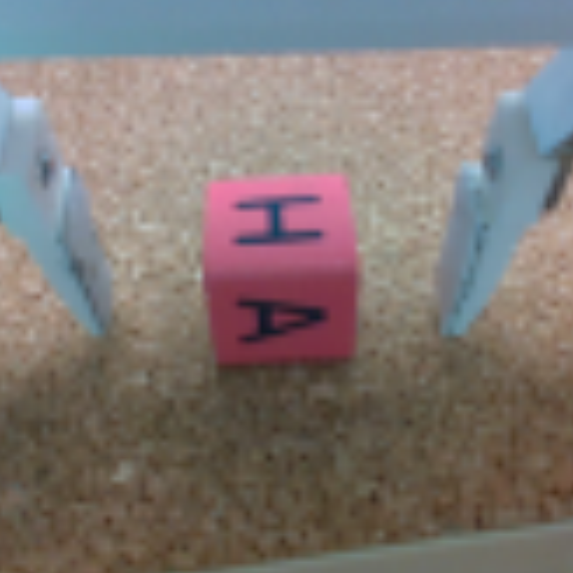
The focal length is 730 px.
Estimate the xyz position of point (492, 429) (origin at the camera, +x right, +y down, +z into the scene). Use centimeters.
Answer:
(5.0, 3.5, 17.7)

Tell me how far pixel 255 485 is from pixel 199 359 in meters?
0.039

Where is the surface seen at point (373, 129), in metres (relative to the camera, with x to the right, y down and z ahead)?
(0.031, -0.055, 0.258)

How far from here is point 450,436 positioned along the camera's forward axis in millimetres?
176

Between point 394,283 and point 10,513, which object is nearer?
point 10,513

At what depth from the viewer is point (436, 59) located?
28.7cm

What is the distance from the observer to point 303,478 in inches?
6.68

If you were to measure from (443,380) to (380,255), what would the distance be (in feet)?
0.154

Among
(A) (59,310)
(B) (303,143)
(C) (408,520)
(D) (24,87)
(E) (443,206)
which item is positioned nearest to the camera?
(C) (408,520)

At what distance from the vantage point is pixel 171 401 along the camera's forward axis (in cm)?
18.4

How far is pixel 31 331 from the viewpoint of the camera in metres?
0.200

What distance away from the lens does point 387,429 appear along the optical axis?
178mm

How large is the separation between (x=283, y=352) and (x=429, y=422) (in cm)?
4.0

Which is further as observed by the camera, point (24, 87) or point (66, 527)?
point (24, 87)

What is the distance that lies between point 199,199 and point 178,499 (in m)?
0.103

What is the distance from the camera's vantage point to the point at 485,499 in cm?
16.5

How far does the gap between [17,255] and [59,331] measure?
35 mm

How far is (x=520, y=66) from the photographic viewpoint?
282mm

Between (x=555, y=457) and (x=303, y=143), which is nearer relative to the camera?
(x=555, y=457)

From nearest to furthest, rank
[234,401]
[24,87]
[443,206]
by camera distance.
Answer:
[234,401], [443,206], [24,87]

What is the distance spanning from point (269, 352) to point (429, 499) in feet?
0.171

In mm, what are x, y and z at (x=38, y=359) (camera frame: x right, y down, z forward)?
(-65, 19, 194)

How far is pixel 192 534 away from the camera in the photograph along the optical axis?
16.1cm
